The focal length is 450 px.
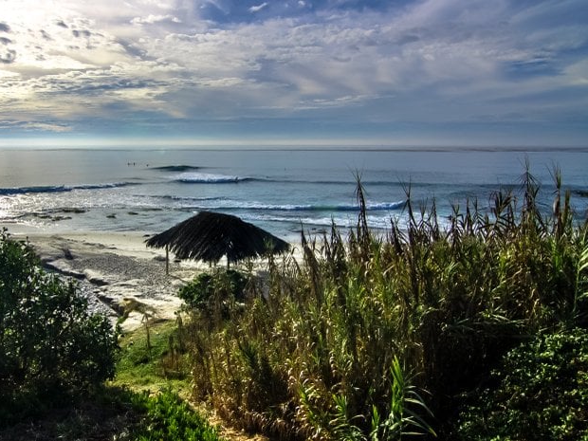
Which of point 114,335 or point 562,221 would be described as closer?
point 562,221

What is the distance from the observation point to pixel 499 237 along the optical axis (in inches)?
173

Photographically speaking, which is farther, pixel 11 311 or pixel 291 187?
pixel 291 187

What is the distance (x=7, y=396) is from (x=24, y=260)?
1317 mm

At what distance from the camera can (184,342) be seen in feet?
23.1

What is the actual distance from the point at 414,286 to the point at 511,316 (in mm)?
891

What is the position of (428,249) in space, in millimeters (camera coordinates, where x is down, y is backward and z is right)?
(272, -4178, 1242)

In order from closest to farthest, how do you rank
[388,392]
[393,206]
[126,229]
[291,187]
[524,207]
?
[388,392] → [524,207] → [126,229] → [393,206] → [291,187]

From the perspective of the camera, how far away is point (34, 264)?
478 cm

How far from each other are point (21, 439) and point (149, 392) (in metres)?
1.37

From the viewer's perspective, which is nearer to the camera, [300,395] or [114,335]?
[300,395]

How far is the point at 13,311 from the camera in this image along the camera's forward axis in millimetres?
4361

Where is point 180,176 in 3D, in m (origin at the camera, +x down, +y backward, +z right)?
(-5.80, -60.45, -15.07)

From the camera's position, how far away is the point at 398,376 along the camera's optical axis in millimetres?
2724

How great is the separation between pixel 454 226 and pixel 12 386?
15.1 feet

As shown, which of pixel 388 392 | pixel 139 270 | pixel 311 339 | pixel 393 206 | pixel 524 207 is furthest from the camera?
pixel 393 206

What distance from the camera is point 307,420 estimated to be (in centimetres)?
350

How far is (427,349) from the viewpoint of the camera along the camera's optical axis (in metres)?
3.51

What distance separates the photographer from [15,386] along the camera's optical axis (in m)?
4.55

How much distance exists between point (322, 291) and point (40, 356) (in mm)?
2858

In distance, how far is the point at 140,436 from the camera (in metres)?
3.76

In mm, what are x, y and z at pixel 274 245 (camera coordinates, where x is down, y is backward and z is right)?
(607, -11146, -476)

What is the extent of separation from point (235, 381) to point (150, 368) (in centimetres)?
294
